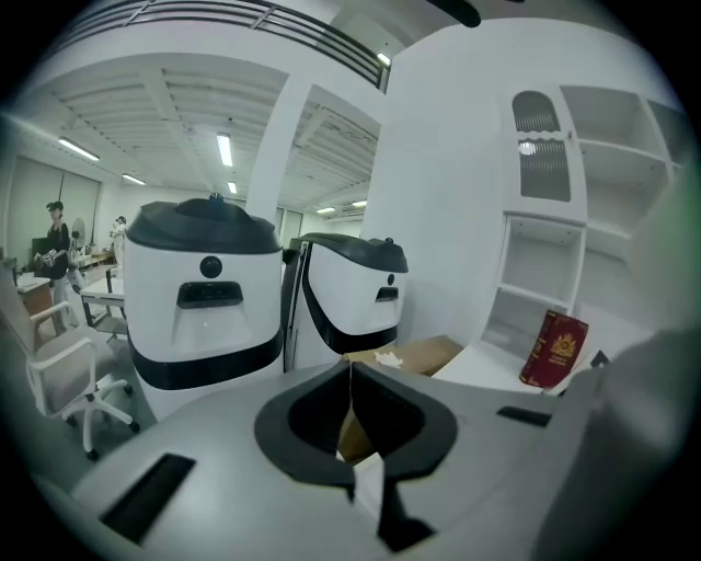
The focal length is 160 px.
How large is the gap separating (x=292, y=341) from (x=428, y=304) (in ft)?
2.709

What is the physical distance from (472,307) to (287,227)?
5.481 metres

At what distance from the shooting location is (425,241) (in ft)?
3.334

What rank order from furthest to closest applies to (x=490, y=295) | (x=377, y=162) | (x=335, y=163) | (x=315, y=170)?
1. (x=315, y=170)
2. (x=335, y=163)
3. (x=377, y=162)
4. (x=490, y=295)

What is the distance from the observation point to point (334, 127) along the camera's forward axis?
1.799 m

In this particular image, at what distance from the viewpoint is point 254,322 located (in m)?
0.478

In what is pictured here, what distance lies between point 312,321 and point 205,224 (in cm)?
55.4

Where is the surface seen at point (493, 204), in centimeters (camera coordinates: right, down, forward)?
(75.5, -39.3, 66.2)

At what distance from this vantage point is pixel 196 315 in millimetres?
347

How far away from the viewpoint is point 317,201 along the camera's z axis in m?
4.967

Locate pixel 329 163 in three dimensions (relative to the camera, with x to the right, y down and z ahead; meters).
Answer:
(-0.394, -2.280, 2.873)

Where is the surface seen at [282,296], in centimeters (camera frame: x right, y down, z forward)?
(-43.1, 11.0, 101.9)

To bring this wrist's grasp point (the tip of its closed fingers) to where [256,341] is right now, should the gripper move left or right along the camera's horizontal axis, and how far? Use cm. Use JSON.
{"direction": "left", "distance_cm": 31.3}

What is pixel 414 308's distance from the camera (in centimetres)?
104.9

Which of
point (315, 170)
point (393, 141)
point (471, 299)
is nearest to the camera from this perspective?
point (471, 299)

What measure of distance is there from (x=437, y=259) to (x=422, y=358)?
0.622 metres

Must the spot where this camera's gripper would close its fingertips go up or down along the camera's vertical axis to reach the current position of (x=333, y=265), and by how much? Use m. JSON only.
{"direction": "up", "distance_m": 0.110}

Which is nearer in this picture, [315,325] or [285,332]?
[315,325]

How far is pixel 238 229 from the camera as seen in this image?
39.2cm

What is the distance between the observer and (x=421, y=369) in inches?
19.99

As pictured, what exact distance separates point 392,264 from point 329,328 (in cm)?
40.5

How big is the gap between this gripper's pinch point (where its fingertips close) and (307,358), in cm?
75.1

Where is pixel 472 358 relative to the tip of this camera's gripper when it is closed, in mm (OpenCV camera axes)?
(404, 213, 337)

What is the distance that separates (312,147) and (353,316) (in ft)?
9.744

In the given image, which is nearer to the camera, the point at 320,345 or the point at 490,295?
the point at 490,295

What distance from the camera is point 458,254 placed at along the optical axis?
835 mm

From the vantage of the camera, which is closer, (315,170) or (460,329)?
(460,329)
